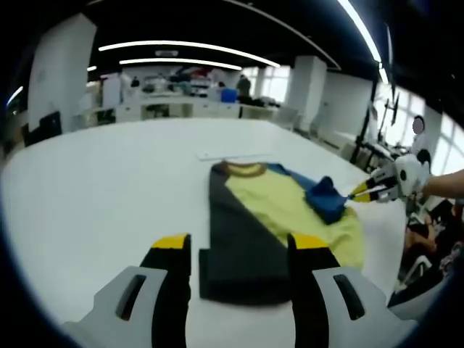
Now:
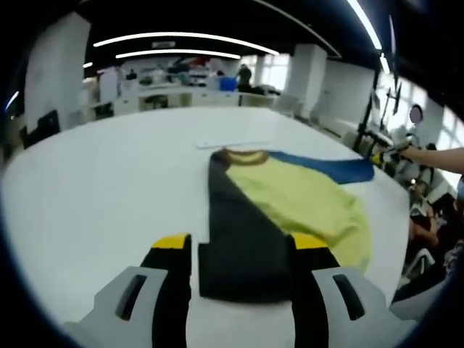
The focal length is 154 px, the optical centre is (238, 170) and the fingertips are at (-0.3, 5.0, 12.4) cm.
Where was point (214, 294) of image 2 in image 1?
[214, 295]
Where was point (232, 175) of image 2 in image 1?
[231, 186]
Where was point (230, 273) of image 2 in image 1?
[229, 276]
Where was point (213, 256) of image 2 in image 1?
[213, 261]
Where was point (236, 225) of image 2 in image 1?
[235, 233]
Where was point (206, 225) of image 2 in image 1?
[206, 232]
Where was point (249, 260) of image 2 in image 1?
[248, 265]
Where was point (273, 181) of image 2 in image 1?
[271, 193]
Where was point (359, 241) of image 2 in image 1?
[352, 249]
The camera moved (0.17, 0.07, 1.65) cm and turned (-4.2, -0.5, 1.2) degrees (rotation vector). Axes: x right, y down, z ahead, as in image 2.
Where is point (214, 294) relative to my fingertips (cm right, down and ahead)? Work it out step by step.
Same point in image 1: (214, 295)
Lens distortion: too large to triangulate
Depth ~ 12.7 cm
Right of the camera ~ -2.6 cm
Down from the camera ~ 13.5 cm
Offset = (right, down, depth) - fingertips = (-2.6, 13.5, 12.7) - (-0.3, 5.0, 12.4) = (-2.3, 8.5, 0.3) cm
Between the fingers? no
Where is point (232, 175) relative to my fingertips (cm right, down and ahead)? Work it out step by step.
Same point in image 1: (231, 186)
Lens distortion: small
Corrected for the turn = (231, 186) rotated by (4.2, 0.5, -1.2) degrees = (233, 175)
Shift in x = 233 - 232 = 1 px, too small to triangulate
Depth ~ 32.6 cm
Right of the camera = (x - centre x) * depth / focal length = (232 - 238) * 32.6 / 154 = -1.3 cm
Down from the camera = (y - centre y) * depth / focal length = (175 - 170) * 32.6 / 154 = 1.1 cm
Offset = (right, down, depth) - fingertips = (-1.3, 1.1, 32.6) - (-0.3, 5.0, 12.4) = (-1.0, -3.9, 20.2) cm
Between the fingers? no
